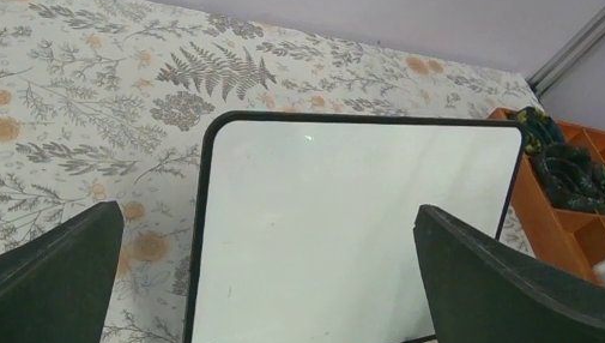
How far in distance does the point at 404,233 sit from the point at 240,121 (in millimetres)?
179

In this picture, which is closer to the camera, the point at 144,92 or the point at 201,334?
the point at 201,334

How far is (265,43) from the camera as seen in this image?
0.697m

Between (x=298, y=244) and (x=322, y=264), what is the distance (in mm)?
31

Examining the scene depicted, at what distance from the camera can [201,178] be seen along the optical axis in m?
0.318

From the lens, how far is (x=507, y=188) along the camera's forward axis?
1.544ft

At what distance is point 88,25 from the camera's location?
58.0 cm

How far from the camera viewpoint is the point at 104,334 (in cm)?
39.7

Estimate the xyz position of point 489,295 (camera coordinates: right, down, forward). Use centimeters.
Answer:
(3.6, 2.4, 10.2)

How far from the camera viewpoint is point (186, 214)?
490 millimetres

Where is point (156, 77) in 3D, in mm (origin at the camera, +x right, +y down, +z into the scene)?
(-167, -107, 576)

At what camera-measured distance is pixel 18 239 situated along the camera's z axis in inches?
16.13

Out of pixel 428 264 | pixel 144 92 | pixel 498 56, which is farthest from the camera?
pixel 498 56

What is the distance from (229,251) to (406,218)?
0.152m

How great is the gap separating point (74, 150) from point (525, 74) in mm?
809

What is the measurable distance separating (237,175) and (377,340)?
21.5cm

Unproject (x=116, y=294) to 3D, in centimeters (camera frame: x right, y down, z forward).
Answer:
(-15.2, 10.0, 41.8)

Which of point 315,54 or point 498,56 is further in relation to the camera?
point 498,56

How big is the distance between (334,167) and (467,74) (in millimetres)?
590

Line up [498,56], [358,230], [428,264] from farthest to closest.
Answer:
[498,56] → [358,230] → [428,264]

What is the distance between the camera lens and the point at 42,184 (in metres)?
0.445

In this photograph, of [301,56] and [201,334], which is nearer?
[201,334]

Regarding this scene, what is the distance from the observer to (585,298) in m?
0.085
